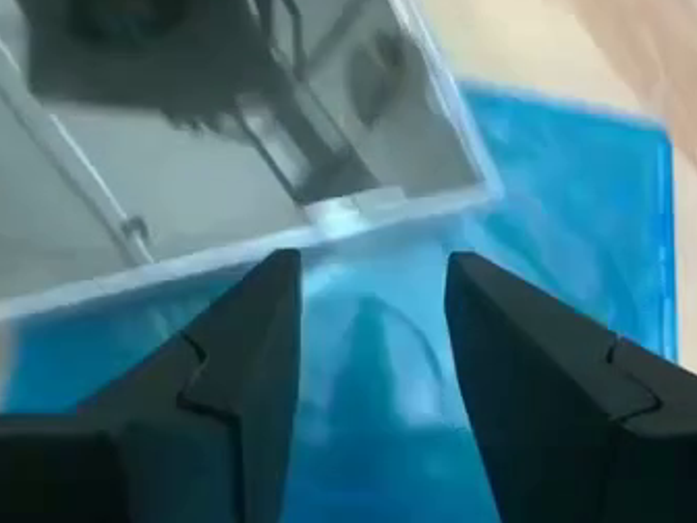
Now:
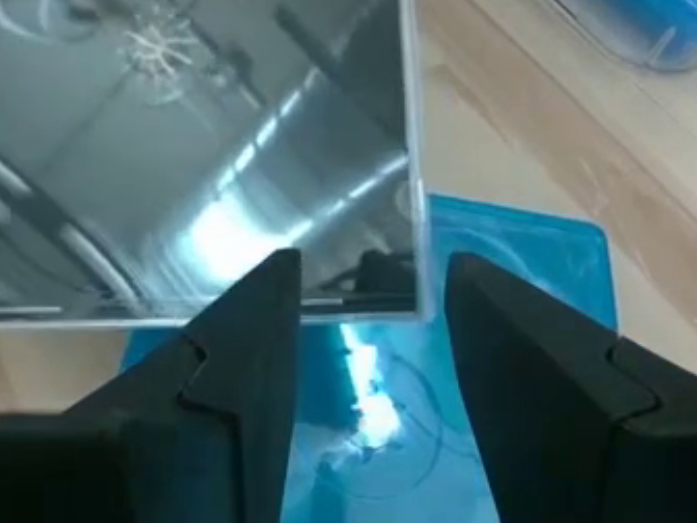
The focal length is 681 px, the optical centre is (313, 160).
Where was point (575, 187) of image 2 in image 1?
[631, 66]
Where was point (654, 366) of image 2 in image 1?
on the gripper
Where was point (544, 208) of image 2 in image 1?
[589, 94]
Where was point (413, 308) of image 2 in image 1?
moved
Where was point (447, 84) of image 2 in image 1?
out of view
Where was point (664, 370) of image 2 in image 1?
on the gripper
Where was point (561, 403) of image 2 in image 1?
on the gripper
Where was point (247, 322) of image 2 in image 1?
on the gripper
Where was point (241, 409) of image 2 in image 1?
on the gripper
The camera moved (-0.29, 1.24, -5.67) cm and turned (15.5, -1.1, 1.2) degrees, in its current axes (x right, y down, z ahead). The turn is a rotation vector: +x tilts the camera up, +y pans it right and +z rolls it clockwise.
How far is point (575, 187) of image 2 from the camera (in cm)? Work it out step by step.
Same point in image 1: (631, 66)
Lens distortion: small
Corrected for the turn = (631, 66) rotated by (-15.5, 1.1, -1.2) degrees = (646, 244)
Parallax in x = 646 - 575 = 71 px
Pixels from centre = 646 - 313 = 333 px
Depth = (focal length × move right - pixels from centre × move ahead) / parallax = (681 × (-0.29) - 333 × (-5.67)) / 71 = (-197.49 - (-1888.11)) / 71 = 1690.62 / 71 = 23.8 cm
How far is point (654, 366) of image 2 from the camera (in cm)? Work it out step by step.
Same point in image 1: it moves with the camera, so can't triangulate
Depth by eye ≈ 6.8 cm
